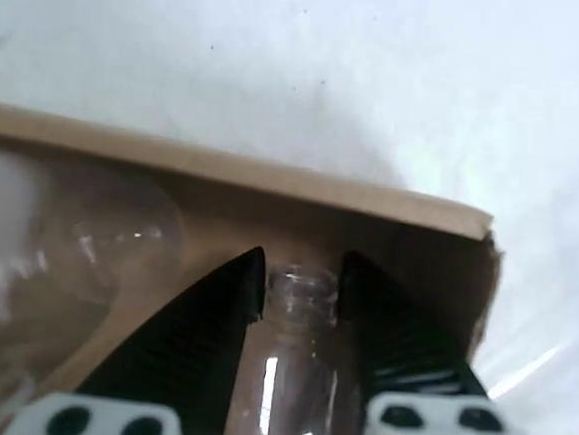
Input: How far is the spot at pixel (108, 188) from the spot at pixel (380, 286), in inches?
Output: 3.7 in.
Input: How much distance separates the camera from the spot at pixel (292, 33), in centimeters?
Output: 14.4 cm.
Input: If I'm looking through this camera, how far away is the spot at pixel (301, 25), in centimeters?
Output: 14.3 cm.
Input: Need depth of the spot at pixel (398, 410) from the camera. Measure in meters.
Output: 0.078 m.
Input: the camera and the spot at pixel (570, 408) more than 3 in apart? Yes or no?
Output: Yes.
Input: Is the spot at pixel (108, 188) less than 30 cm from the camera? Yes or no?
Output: Yes.
